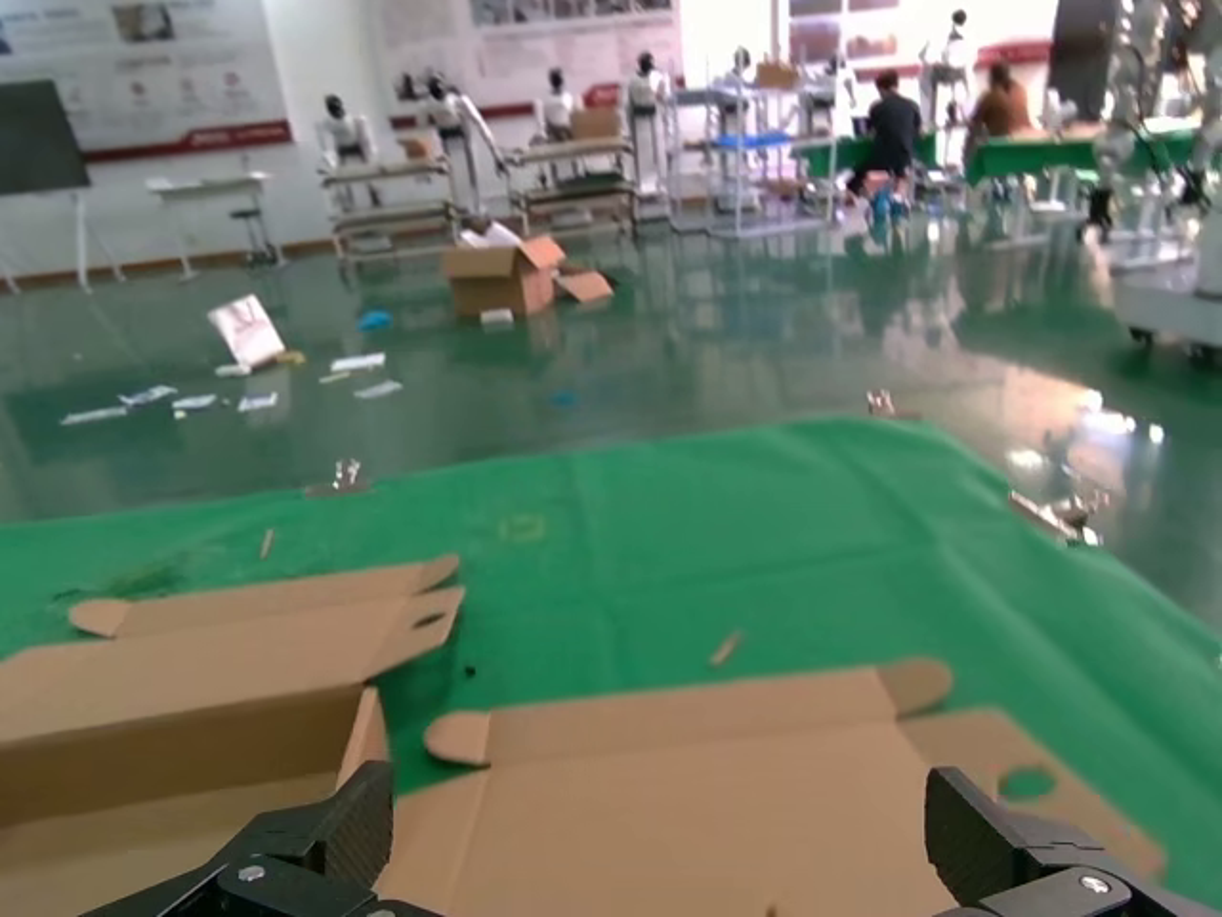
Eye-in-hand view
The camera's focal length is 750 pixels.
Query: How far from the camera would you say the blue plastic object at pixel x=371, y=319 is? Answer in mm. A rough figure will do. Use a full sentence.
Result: From the lens, the blue plastic object at pixel x=371, y=319 is about 4693 millimeters away.
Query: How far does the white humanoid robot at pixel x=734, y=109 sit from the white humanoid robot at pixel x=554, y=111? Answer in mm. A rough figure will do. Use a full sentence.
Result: Measured point to point, the white humanoid robot at pixel x=554, y=111 and the white humanoid robot at pixel x=734, y=109 are 1565 millimeters apart.
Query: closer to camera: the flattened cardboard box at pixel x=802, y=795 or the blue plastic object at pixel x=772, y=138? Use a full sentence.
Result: From the camera's viewpoint, the closer of the flattened cardboard box at pixel x=802, y=795 and the blue plastic object at pixel x=772, y=138 is the flattened cardboard box.
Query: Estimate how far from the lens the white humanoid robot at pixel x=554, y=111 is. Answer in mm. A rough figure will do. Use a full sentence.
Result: The white humanoid robot at pixel x=554, y=111 is at a depth of 6563 millimeters.
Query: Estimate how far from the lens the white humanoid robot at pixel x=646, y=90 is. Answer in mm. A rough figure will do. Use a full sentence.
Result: Measured from the camera, the white humanoid robot at pixel x=646, y=90 is 6552 millimeters away.
